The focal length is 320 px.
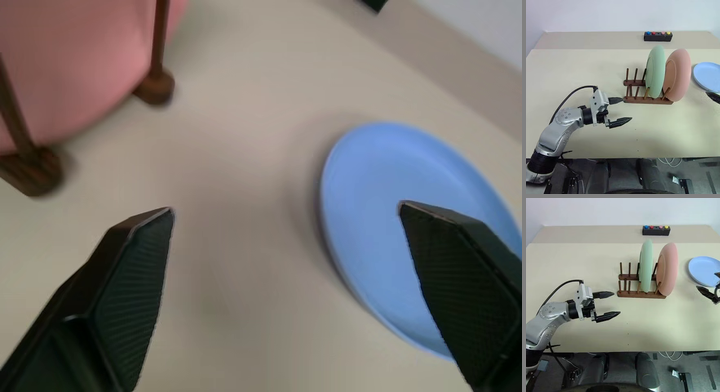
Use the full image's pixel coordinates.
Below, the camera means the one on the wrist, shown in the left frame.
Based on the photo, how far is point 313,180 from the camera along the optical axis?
0.246m

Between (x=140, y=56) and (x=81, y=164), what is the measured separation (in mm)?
74

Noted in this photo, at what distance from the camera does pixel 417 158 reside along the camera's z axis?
0.957ft

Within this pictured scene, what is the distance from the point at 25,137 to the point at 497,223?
1.175 ft

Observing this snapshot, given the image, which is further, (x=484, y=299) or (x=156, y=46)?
(x=156, y=46)

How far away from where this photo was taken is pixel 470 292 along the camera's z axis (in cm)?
6.8

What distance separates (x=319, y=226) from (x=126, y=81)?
0.156m

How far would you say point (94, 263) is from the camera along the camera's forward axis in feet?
0.212

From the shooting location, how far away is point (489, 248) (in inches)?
2.63

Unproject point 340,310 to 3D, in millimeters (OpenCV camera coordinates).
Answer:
(54, 73, 206)

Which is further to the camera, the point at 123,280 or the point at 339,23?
the point at 339,23

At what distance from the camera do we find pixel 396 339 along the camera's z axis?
20.7cm

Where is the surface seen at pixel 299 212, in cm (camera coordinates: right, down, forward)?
(3.0, 1.2, 22.9)

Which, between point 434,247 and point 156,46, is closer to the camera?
point 434,247

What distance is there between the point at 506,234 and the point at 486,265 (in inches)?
11.06

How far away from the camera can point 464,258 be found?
0.070m

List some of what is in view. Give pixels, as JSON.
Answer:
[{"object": "blue plate", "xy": [376, 222]}]

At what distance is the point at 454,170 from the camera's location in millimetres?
301
